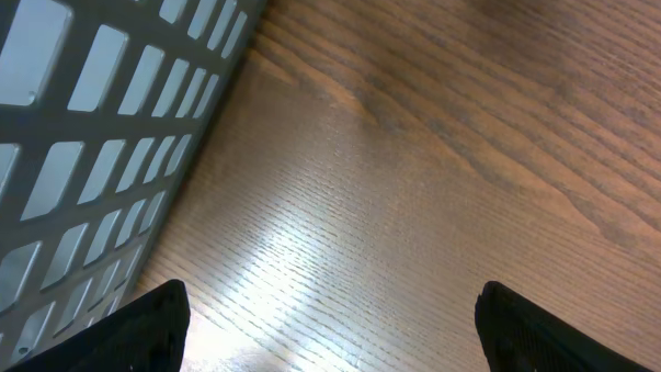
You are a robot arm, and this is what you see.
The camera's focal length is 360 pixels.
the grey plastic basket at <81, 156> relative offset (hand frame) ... left: 7.9 centimetres, up: 2.7 centimetres and forward: 3.4 centimetres
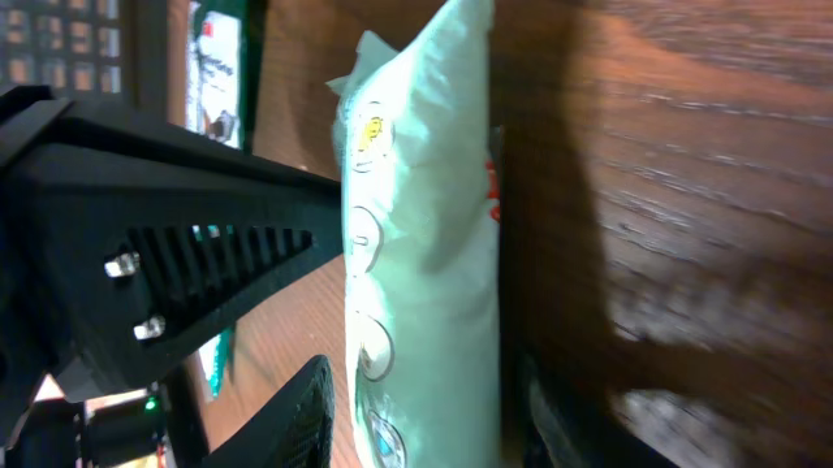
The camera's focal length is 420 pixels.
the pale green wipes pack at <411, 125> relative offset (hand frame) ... right: 0.0 centimetres, up: 5.7 centimetres and forward: 0.5 centimetres
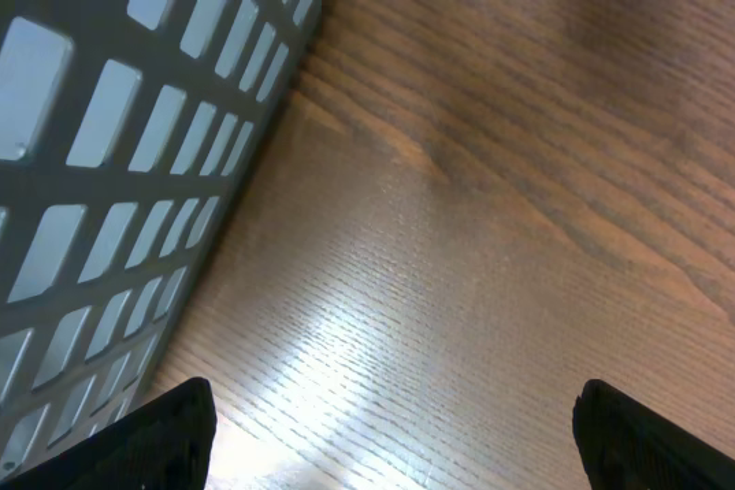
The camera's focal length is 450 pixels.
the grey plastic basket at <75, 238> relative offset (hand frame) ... left: 8.1 centimetres, up: 2.3 centimetres and forward: 3.3 centimetres
